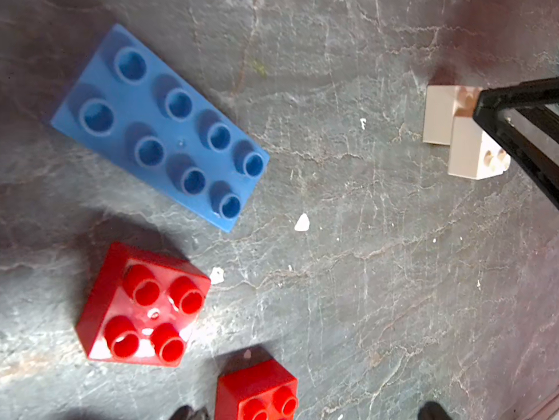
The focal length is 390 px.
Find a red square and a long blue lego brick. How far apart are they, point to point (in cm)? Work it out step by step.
Red square: pixel (146, 299), depth ≈ 12.3 cm
Long blue lego brick: pixel (131, 110), depth ≈ 11.2 cm
Gap in the image plane ≈ 5.4 cm
Depth gap = 12.3 − 11.2 = 1.1 cm
Distance = √(gap in the image plane² + depth gap²) = √(5.4² + 1.1²) = 5.5 cm
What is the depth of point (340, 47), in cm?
18.2
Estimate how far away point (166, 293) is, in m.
0.131
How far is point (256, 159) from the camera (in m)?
0.140
